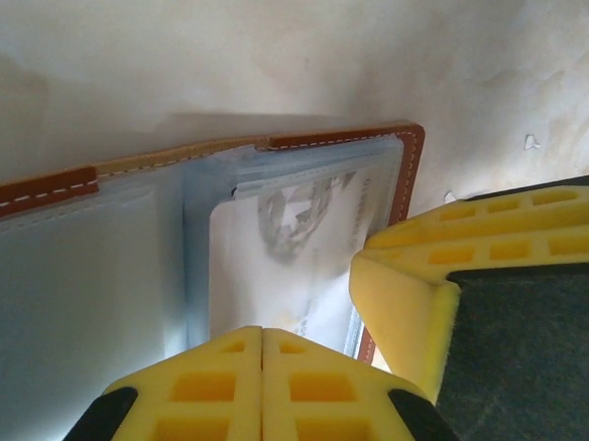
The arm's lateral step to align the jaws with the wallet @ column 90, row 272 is 36 millimetres to the left.
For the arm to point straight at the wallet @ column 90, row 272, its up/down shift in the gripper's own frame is 23 millimetres up.
